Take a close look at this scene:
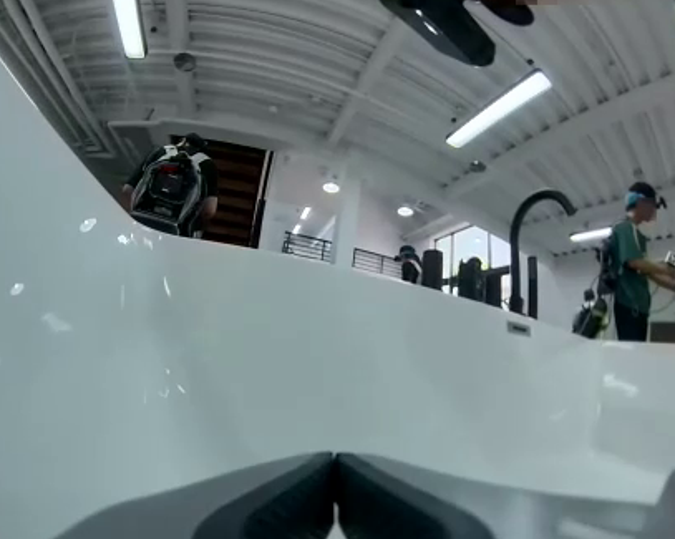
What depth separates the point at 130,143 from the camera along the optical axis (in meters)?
2.66

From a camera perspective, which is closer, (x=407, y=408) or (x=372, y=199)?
(x=407, y=408)

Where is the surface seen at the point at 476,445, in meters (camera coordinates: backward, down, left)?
(-0.369, 0.323, -0.277)

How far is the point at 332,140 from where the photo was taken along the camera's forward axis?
305.1 centimetres

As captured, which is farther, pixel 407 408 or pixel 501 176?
pixel 501 176

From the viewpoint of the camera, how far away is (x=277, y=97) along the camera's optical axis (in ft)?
8.51

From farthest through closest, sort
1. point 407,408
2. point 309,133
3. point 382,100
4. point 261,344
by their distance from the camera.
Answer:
point 309,133 → point 382,100 → point 407,408 → point 261,344

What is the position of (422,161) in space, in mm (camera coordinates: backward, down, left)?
(-3390, -1514, -1150)

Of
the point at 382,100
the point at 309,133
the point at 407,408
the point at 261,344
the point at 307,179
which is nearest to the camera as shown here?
the point at 261,344

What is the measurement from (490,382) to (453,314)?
16.9 centimetres

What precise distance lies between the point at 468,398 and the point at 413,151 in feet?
11.39

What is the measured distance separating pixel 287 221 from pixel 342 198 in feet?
3.48

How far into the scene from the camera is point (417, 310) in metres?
0.40

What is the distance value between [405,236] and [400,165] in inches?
47.42

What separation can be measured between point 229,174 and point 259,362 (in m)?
3.71

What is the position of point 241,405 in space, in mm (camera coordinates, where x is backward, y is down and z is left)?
(-253, 157, 115)

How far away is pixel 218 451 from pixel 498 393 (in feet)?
1.73

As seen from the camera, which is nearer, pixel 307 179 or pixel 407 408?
pixel 407 408

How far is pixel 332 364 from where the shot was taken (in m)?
0.32

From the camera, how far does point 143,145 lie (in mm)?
2739

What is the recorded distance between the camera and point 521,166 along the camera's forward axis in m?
2.98

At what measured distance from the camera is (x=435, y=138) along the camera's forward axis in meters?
2.97

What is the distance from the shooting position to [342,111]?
8.681ft
